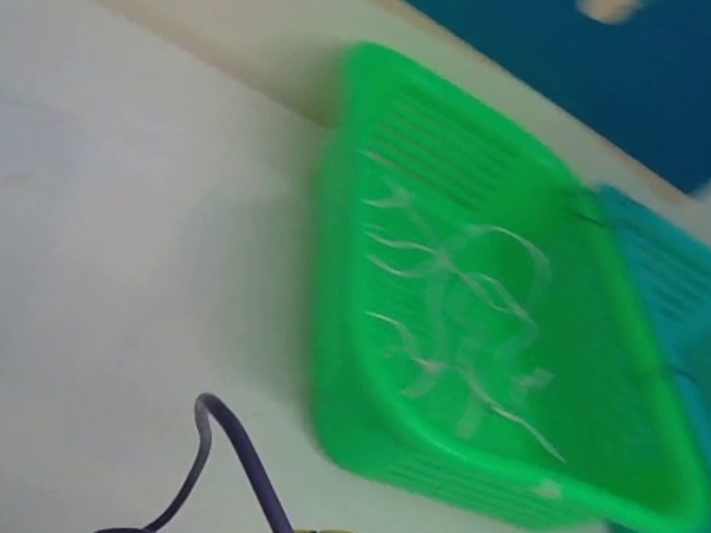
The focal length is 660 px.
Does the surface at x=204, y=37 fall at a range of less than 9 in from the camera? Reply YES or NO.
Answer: NO
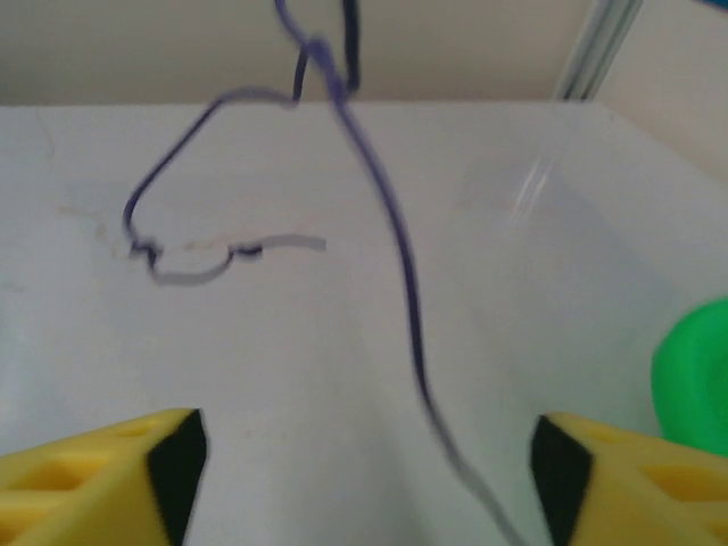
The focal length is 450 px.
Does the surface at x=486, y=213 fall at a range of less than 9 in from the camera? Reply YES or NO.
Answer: NO
